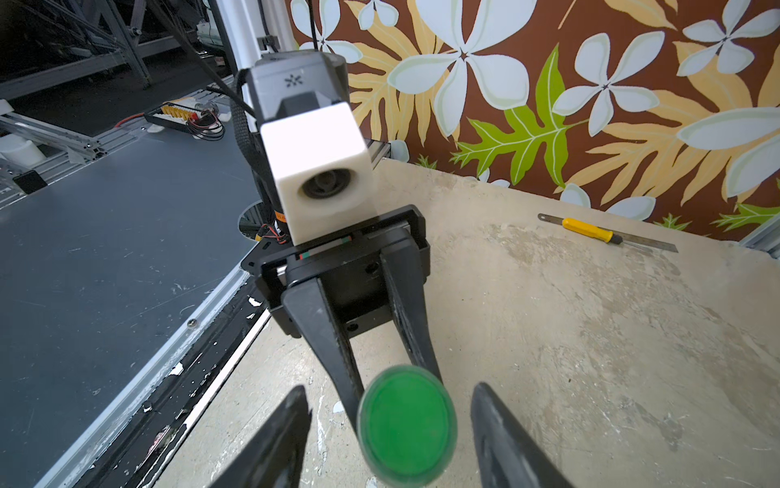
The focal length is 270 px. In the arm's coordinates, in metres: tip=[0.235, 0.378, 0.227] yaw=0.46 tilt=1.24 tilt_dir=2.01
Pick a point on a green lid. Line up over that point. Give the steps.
Green lid: at (407, 422)
Spot straight below the gripper: (390, 399)
Offset right in the image ≈ 0.007 m
Offset up in the image ≈ -0.007 m
Image right, in the arm's axes = (cos(yaw), sin(yaw)) = (cos(0.46), sin(0.46)) = (0.896, 0.444)
Image up, in the arm's axes = (-sin(yaw), cos(yaw)) = (-0.444, 0.896)
Move = offset right × image right + offset up × image up = 0.007 × (0.896, 0.444) + (-0.007) × (-0.444, 0.896) = (0.009, -0.003) m
Target = tip + move = (0.235, 0.378) + (0.009, -0.003) = (0.244, 0.375) m
Length of the move = √(0.009² + (-0.003)²) = 0.009 m
Already lined up (within 0.02 m)? 0.009 < 0.02, so yes
